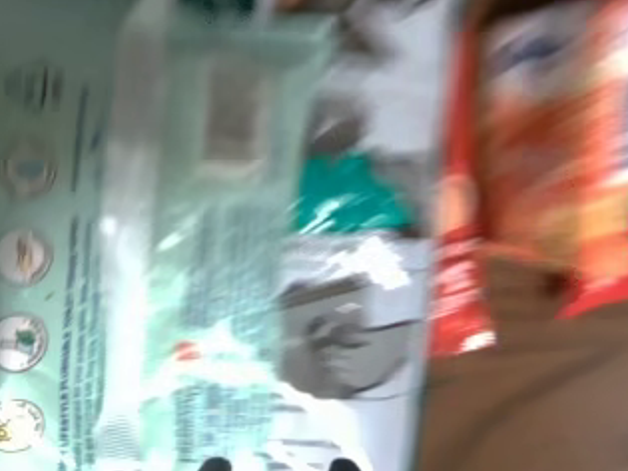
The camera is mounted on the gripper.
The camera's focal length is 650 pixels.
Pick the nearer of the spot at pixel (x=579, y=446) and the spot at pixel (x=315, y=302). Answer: spot at pixel (x=315, y=302)
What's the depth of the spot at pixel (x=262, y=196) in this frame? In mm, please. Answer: 155
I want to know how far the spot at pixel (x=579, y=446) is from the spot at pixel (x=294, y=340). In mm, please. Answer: 145
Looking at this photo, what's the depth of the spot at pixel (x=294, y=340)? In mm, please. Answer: 181
